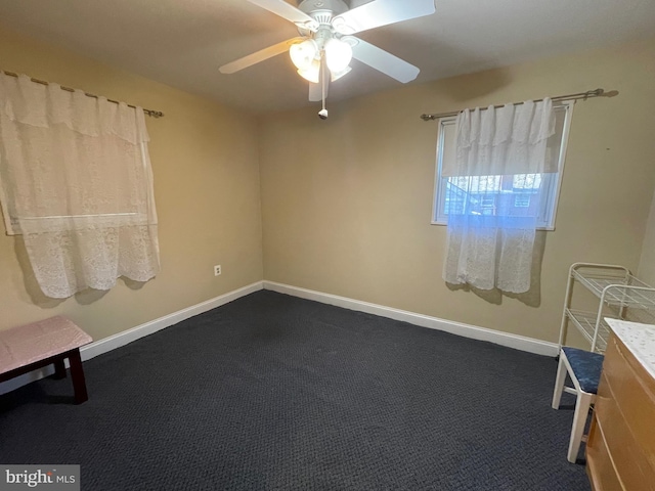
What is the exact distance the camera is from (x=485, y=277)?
2236 millimetres

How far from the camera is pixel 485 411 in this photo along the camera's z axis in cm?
162

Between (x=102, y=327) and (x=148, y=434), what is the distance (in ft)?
3.91

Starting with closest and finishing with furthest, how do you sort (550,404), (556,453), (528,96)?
1. (556,453)
2. (550,404)
3. (528,96)

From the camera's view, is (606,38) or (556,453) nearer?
(556,453)

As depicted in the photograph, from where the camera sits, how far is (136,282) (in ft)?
7.82

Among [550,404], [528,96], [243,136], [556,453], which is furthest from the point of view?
[243,136]

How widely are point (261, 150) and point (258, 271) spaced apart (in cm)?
153

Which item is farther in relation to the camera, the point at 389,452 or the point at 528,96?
the point at 528,96

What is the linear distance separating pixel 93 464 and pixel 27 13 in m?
2.33

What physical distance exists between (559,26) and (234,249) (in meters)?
3.22

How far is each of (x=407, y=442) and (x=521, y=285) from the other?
146 centimetres

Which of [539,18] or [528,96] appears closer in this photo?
[539,18]

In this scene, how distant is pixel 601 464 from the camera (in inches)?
43.3

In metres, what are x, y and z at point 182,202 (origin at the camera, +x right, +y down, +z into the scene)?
(-1.39, -0.42, 2.66)

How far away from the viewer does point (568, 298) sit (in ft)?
6.73

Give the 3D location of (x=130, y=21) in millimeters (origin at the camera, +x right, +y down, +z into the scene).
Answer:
(-1096, -1244, 1537)

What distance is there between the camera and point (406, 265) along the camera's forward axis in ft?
8.79

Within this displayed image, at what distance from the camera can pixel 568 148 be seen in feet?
6.38

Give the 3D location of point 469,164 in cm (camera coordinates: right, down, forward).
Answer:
(112, -64, 219)

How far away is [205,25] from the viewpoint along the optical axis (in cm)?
156

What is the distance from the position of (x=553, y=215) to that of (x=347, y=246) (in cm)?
176

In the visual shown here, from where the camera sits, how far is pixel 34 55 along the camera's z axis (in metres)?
1.74
